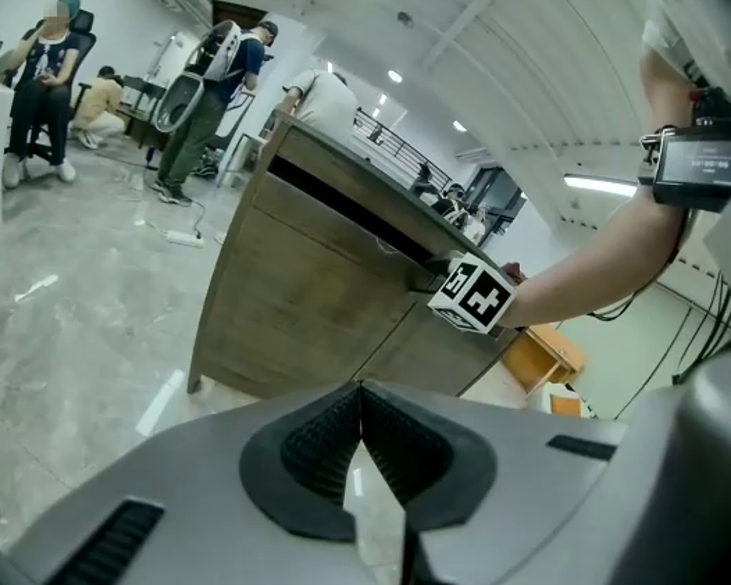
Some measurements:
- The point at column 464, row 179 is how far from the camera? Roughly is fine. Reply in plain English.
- About 5.8 meters from the camera.
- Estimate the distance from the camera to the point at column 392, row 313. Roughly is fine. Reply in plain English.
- Depth: 0.5 meters.
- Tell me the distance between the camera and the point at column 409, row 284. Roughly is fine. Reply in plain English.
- Roughly 0.4 meters from the viewpoint.
